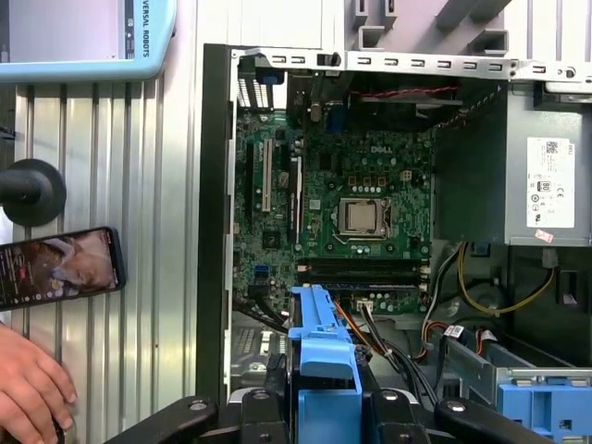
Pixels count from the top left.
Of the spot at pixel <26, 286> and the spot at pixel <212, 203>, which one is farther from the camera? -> spot at pixel <26, 286>
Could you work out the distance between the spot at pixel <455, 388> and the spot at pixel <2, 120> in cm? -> 65.9
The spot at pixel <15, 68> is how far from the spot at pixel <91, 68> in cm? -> 8.9
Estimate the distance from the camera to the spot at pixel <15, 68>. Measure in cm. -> 42.0
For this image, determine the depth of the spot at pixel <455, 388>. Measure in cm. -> 45.5
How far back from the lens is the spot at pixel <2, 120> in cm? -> 45.2
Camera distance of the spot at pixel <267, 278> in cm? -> 44.2
